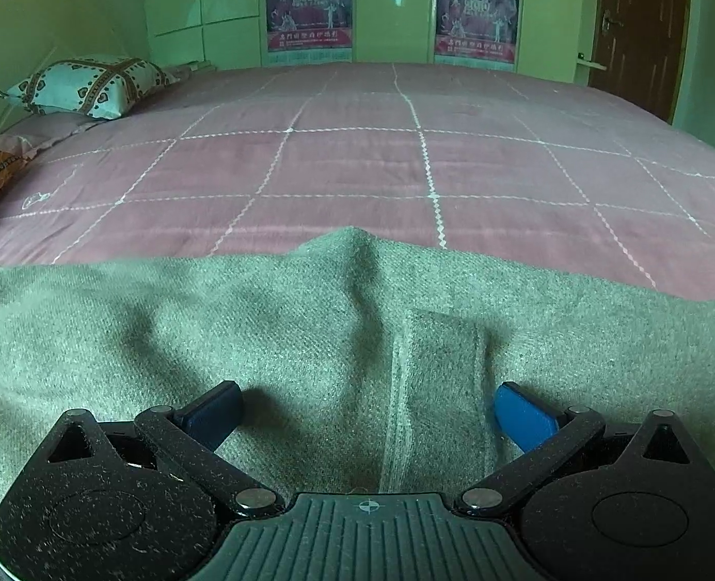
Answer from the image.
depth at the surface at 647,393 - 0.129m
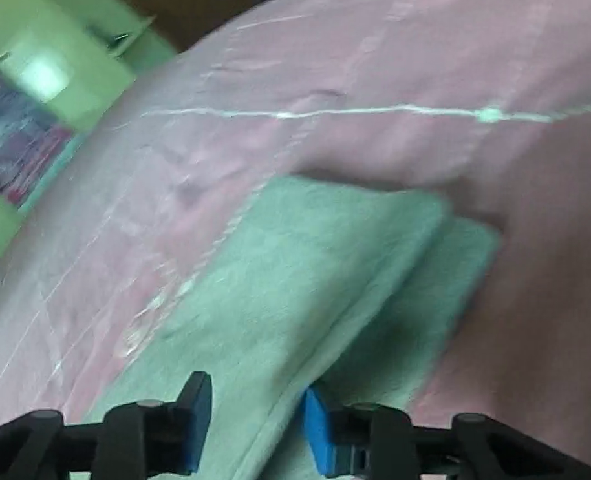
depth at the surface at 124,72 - 1.832m
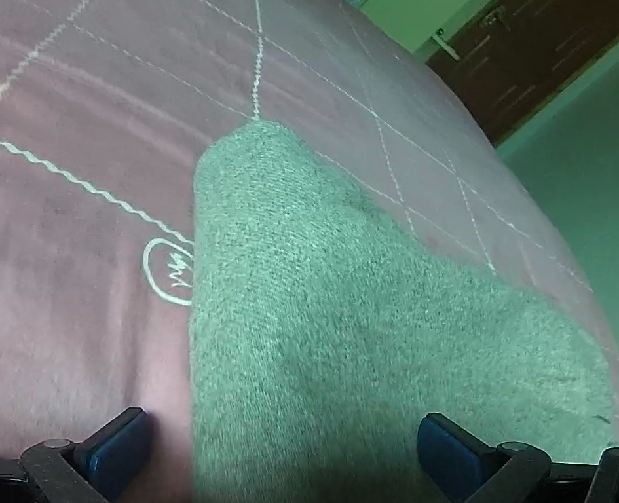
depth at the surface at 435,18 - 1.834m
